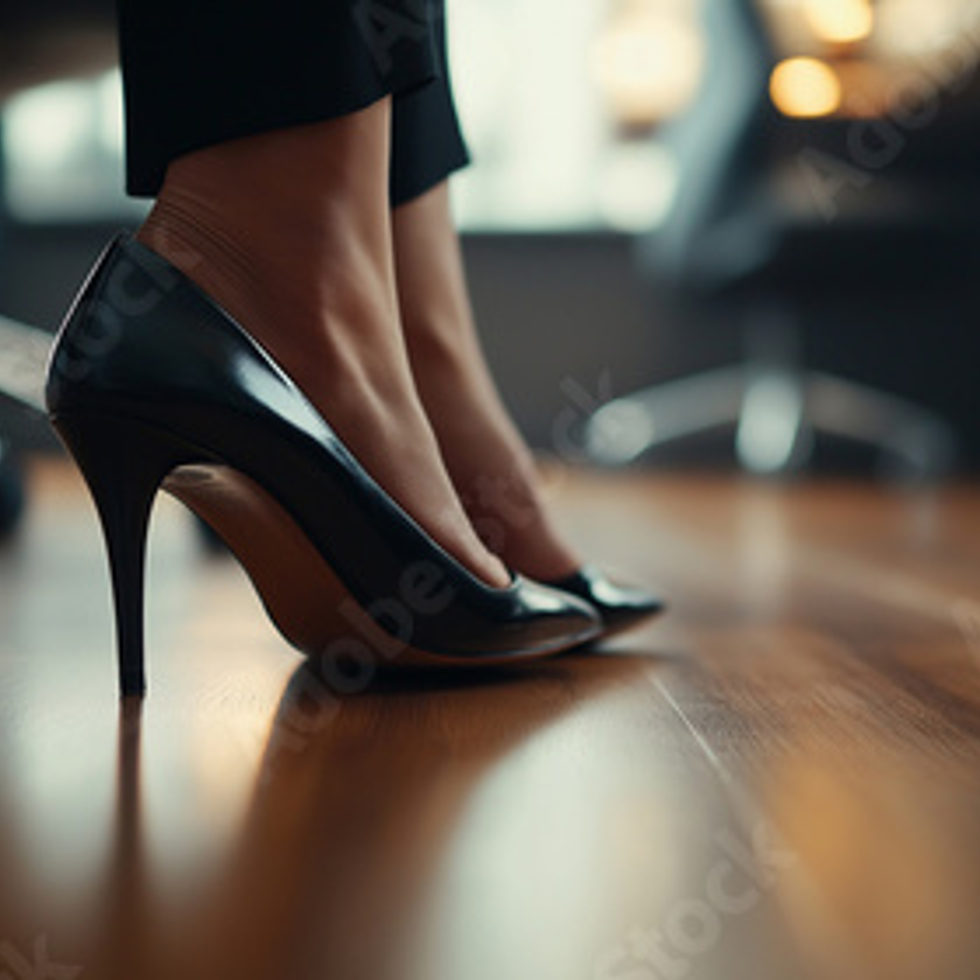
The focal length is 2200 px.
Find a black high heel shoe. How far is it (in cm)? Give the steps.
Location: (264, 488)
Edge pixels: (61, 334), (488, 663)
Apparent size = sqrt((488 - 61)^2 + (663 - 334)^2) = 539 px
Actual size: about 19.6 cm
Depth = focal length * actual size / apparent size = 2200 * 19.6 / 539 = 80.0 cm
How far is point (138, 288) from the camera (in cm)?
79.5
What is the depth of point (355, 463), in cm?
80.8
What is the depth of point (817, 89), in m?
2.056
